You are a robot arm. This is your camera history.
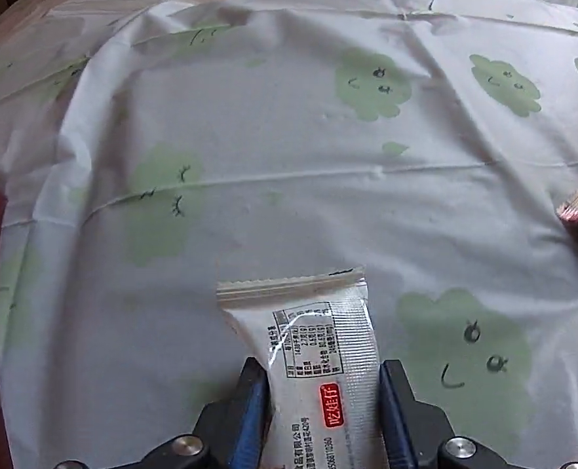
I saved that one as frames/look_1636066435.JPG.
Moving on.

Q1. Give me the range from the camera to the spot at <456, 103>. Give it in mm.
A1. Its depth is about 207 mm.

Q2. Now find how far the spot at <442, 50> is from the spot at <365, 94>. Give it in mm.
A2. 82 mm

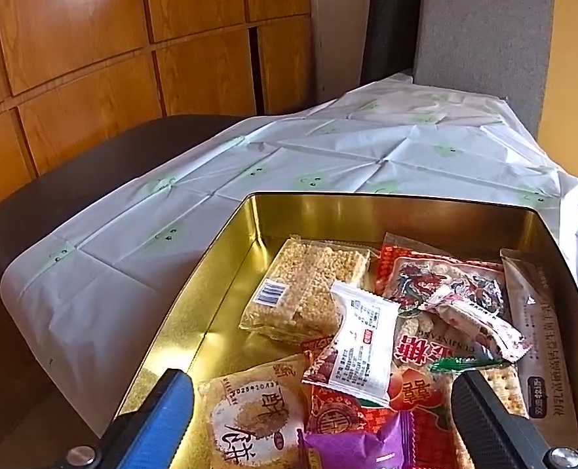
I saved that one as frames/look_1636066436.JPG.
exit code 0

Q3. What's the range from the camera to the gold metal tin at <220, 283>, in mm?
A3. Its depth is about 332 mm.

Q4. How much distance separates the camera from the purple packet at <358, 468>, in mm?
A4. It's 167 mm away.

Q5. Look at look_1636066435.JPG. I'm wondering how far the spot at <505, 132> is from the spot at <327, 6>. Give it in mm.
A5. Approximately 182 mm.

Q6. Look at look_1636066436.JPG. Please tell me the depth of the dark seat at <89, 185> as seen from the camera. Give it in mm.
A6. I'd estimate 607 mm.

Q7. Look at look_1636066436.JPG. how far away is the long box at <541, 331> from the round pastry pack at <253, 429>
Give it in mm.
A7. 204 mm

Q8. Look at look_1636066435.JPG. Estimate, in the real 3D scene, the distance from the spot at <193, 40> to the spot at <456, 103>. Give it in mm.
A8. Just about 188 mm.

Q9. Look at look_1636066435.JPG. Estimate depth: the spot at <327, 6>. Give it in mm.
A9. I'd estimate 287 mm.

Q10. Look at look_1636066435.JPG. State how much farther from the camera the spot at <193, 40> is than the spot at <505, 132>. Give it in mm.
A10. Estimated 76 mm.

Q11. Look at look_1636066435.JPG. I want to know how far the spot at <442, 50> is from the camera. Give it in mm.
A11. That's 243 mm.

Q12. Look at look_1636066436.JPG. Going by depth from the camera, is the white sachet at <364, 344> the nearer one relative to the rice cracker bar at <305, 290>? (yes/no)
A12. Yes.

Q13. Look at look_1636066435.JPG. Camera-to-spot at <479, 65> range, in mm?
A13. Roughly 232 mm.

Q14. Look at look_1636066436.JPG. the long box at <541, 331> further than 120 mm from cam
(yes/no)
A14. Yes.

